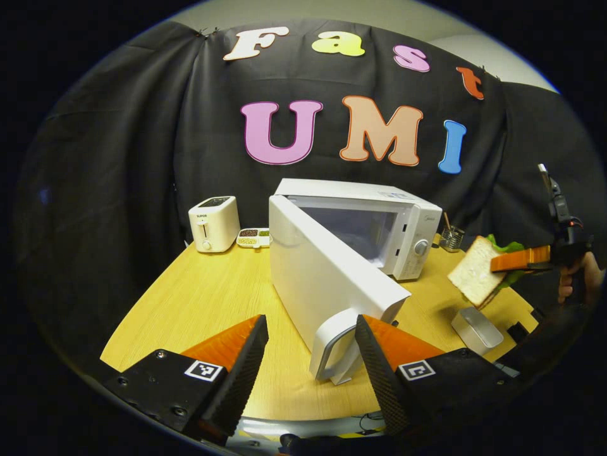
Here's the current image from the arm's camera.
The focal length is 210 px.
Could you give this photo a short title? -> Robot gripper at an open microwave
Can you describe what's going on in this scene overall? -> A white microwave with its door open stands on a light wooden table, with a white toaster to its left. Two gripper fingers with orange parts reach in from the bottom, while another gripper on the right holds a sandwich. Behind them, colourful letters spelling "Fast UMI" hang on a black curtain.
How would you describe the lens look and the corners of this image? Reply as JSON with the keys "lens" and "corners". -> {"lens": "wide-angle fisheye", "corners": "black"}
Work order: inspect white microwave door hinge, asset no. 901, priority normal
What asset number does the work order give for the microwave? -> Asset no. 901
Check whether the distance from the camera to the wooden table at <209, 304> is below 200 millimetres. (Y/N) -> N.
